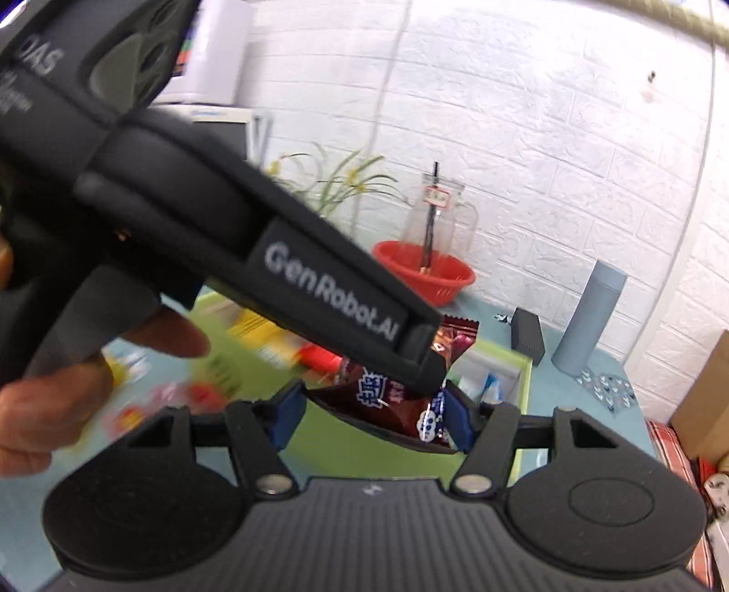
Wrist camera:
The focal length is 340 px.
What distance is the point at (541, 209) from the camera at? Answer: 22.7 inches.
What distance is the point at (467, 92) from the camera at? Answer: 21.9 inches.
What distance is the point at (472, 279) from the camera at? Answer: 22.4 inches.
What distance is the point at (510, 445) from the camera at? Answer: 2.8 inches.
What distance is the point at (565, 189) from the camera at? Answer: 21.4 inches.
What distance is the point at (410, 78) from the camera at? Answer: 23.2 inches.
